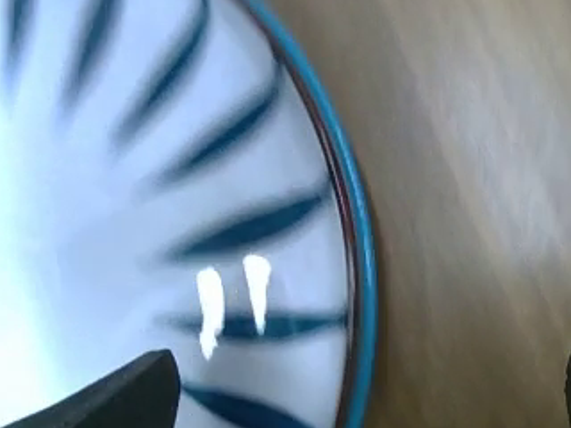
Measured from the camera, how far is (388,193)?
0.177m

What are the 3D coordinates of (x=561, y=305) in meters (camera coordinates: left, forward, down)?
(-0.066, 0.160, 0.022)

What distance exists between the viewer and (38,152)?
0.191 m

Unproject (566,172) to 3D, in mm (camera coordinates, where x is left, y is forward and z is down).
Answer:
(-68, 163, -10)

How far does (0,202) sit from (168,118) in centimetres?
5.1

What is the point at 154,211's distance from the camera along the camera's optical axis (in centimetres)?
17.9

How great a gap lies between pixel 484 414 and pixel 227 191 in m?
0.082

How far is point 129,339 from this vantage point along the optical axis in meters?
0.178

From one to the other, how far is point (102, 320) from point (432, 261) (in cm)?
8.3

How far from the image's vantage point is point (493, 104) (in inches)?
6.73

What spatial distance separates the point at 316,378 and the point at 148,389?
0.043 meters

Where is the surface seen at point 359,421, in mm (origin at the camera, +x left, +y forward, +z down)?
(-18, 165, 50)

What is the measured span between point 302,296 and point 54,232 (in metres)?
0.067

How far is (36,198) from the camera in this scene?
19.0 centimetres

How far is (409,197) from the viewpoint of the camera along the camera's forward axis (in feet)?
0.573

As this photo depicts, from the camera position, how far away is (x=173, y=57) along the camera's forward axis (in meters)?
0.177

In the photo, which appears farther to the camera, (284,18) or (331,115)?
(284,18)

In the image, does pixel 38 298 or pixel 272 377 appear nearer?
pixel 272 377

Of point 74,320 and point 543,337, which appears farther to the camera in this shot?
point 74,320

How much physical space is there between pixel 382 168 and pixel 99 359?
8.5cm

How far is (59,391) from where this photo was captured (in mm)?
183
